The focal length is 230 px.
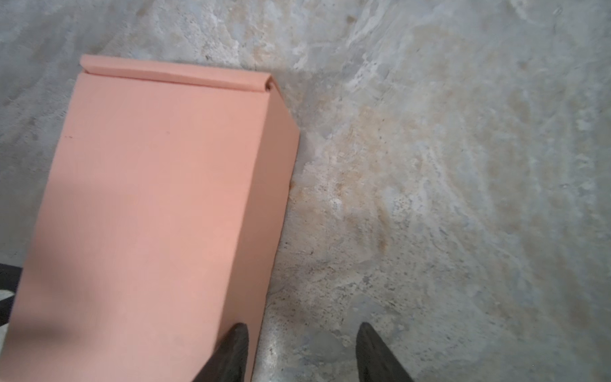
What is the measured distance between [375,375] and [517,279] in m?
0.082

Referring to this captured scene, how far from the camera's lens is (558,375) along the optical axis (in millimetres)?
93

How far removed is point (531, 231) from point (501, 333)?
4.4 cm

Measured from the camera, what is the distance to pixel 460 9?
127mm

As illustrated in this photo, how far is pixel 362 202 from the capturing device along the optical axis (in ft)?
0.388

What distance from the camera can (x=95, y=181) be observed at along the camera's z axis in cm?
10.1

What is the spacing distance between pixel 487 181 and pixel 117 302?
0.172 m

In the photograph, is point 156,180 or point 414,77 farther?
point 414,77

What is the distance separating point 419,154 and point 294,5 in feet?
0.368

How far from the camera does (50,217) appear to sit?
10.3 centimetres

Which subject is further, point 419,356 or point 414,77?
point 414,77

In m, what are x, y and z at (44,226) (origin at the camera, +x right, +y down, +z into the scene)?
(-0.125, 0.016, 0.102)

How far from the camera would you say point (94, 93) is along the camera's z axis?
111mm

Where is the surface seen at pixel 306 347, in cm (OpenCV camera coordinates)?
(0.0, 7.5, 11.0)

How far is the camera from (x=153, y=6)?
165 mm

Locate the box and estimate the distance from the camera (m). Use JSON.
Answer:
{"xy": [154, 206], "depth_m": 0.094}

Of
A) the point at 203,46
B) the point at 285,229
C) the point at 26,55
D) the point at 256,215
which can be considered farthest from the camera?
the point at 26,55

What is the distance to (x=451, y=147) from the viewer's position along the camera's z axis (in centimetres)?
11.6
